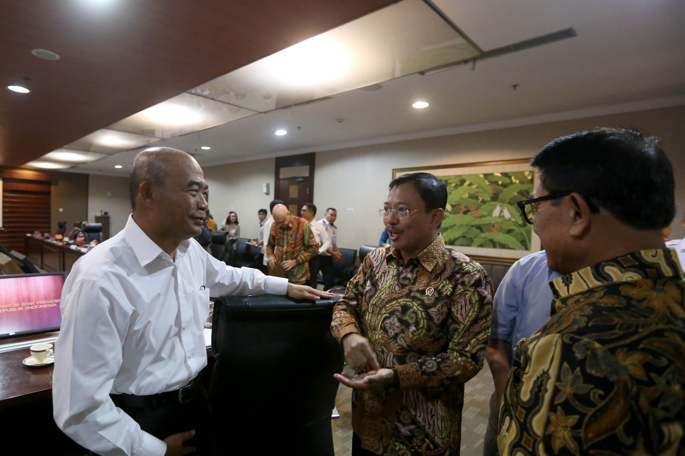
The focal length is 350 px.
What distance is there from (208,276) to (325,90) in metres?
2.39

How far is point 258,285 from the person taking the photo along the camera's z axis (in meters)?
1.62

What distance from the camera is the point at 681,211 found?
13.4ft

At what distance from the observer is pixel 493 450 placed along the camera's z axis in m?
1.48

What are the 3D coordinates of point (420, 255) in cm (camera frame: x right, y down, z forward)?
(27, 9, 123)

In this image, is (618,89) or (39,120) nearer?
(618,89)

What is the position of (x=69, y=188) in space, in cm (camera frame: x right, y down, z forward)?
(-962, -140, 1252)

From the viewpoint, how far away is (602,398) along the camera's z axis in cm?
47

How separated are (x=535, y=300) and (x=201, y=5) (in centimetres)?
220

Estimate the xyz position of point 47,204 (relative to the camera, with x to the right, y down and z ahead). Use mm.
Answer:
(-10097, -806, 12141)

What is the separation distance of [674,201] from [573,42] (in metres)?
3.02

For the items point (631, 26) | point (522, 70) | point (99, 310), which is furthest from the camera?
point (522, 70)

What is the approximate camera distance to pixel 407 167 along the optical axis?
6508 millimetres

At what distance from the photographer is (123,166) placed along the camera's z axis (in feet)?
37.2

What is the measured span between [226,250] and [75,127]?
2984mm

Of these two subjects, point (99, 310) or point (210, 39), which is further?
point (210, 39)

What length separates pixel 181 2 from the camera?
194 centimetres

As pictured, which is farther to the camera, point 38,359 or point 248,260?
point 248,260

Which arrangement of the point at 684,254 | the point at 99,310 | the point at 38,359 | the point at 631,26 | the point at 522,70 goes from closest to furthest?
the point at 99,310 < the point at 38,359 < the point at 684,254 < the point at 631,26 < the point at 522,70

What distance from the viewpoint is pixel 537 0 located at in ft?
7.52

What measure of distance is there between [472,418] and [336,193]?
5.57 meters

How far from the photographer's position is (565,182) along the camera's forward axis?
2.18 feet

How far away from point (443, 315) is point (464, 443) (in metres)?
1.60
